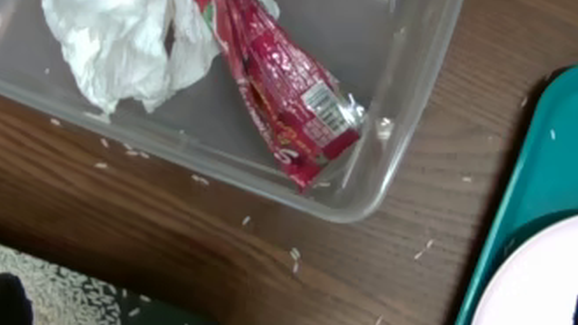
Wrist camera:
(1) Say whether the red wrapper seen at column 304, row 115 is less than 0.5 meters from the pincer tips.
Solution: yes
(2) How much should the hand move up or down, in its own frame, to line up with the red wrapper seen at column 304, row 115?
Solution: down by 0.084 meters
